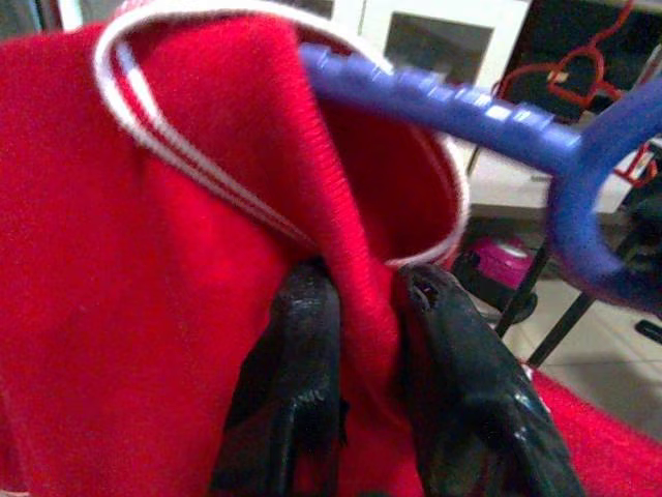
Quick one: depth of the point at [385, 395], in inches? ~3.1 in
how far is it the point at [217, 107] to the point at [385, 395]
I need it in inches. ~2.4 in
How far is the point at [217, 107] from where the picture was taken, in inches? ~3.0 in
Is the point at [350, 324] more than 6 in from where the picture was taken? No
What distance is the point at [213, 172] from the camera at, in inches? ~3.4 in
